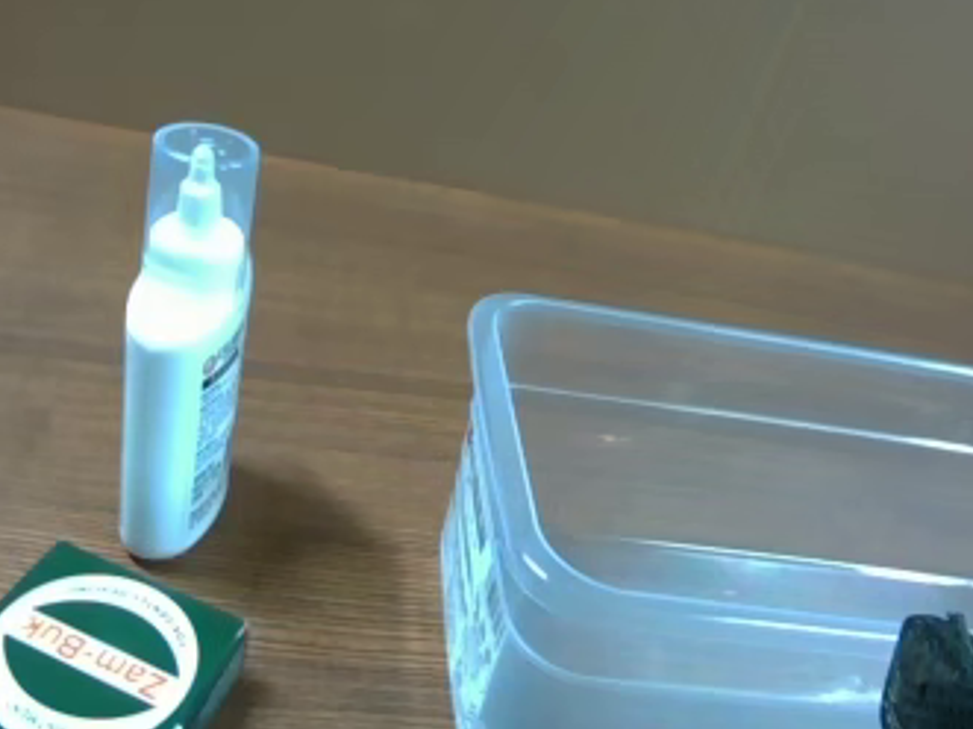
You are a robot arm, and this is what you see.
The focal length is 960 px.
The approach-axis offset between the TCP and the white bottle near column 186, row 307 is 6.7 in.
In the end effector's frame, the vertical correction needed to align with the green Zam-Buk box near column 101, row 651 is 4.6 in down.
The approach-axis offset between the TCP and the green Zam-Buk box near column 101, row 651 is 4.6 in.
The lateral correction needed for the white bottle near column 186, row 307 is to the left.
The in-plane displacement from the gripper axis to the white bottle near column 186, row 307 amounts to 2.7 in left and 1.6 in down.
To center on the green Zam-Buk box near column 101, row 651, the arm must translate left.
